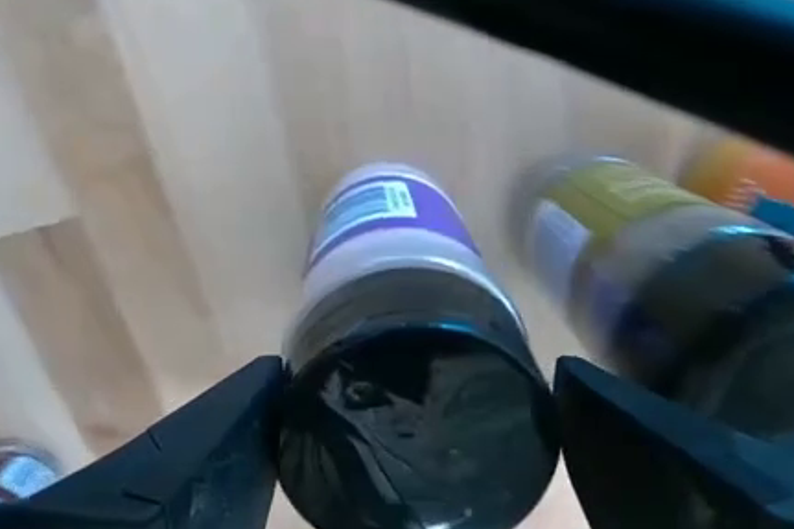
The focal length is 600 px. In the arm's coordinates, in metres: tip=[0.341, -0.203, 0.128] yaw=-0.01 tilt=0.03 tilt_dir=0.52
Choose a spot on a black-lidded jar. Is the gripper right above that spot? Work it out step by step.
Black-lidded jar: pixel (417, 459)
Spot straight below the gripper: (423, 380)
Gap right in the picture ≈ -0.003 m
Gap up in the picture ≈ -0.004 m
Picture right, in the arm's axes = (cos(yaw), sin(yaw)) = (cos(-0.01), sin(-0.01)) = (1.000, -0.010)
Picture up, in the arm's axes = (-sin(yaw), cos(yaw)) = (0.010, 1.000)
Move = gap right × picture right + gap up × picture up = -0.003 × (1.000, -0.010) + (-0.004) × (0.010, 1.000) = (-0.003, -0.004) m
New position = tip + move = (0.341, -0.203) + (-0.003, -0.004) = (0.338, -0.207) m
Distance to move = √((-0.003)² + (-0.004)²) = 0.005 m
Lined up (within 0.02 m)? 0.005 < 0.02, so yes
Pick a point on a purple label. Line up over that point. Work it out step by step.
Purple label: pixel (387, 201)
Spot straight below the gripper: (423, 380)
Gap right in the picture ≈ -0.004 m
Gap up in the picture ≈ 0.022 m
Picture right, in the arm's axes = (cos(yaw), sin(yaw)) = (cos(-0.01), sin(-0.01)) = (1.000, -0.010)
Picture up, in the arm's axes = (-sin(yaw), cos(yaw)) = (0.010, 1.000)
Move = gap right × picture right + gap up × picture up = -0.004 × (1.000, -0.010) + 0.022 × (0.010, 1.000) = (-0.004, 0.022) m
New position = tip + move = (0.341, -0.203) + (-0.004, 0.022) = (0.337, -0.181) m
Distance to move = √((-0.004)² + 0.022²) = 0.022 m
Lined up already (within 0.02 m)? 0.022 ≥ 0.02, so no
